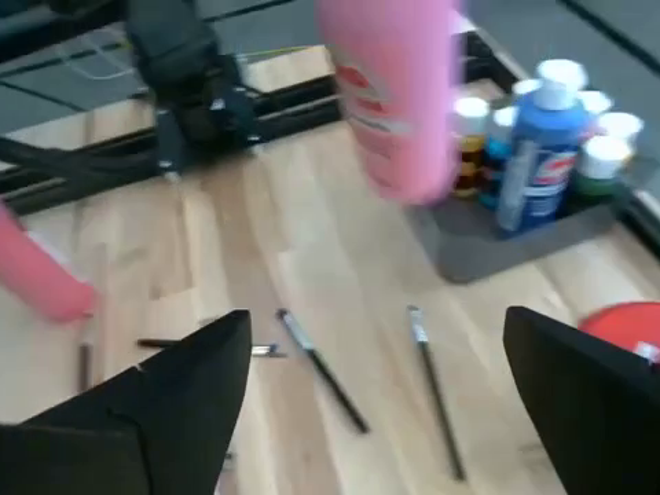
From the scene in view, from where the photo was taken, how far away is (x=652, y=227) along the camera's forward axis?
15.29 inches

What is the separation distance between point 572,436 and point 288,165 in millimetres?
473

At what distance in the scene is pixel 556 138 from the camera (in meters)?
0.31

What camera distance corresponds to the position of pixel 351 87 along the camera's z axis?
0.581 feet

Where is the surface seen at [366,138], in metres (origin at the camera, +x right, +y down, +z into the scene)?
(0.017, -0.049, 0.201)

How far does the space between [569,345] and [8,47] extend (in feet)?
3.04

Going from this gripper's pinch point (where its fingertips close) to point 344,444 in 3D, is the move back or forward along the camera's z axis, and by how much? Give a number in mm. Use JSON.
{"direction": "forward", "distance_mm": 225}

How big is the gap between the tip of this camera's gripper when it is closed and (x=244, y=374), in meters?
0.04

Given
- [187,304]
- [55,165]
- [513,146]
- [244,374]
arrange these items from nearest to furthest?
1. [244,374]
2. [513,146]
3. [187,304]
4. [55,165]

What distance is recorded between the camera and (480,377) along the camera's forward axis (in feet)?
1.14

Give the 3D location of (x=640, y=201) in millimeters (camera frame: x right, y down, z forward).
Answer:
(288, -43, 403)

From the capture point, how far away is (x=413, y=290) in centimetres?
40.2

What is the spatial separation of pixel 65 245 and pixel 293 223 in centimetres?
25.8

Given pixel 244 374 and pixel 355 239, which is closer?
pixel 244 374

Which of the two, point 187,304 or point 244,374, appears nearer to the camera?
point 244,374

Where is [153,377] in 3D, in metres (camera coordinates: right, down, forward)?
(-0.027, 0.020, 0.070)

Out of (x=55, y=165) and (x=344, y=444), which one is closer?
(x=344, y=444)

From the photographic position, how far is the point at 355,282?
417 mm

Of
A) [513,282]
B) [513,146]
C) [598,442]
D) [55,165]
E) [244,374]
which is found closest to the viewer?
[598,442]

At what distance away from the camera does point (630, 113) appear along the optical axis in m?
1.66

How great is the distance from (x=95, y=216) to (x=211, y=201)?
138mm

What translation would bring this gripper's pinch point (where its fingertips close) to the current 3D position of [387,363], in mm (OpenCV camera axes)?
(33, 77, 257)

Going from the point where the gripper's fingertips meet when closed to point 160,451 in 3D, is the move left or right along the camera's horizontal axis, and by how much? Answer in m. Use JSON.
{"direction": "left", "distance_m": 0.038}

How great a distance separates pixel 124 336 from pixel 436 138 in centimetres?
34.9

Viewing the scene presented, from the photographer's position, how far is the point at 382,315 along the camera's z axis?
1.288 feet

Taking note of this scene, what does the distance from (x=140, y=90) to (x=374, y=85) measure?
23.28 inches

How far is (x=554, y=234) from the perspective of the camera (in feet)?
1.23
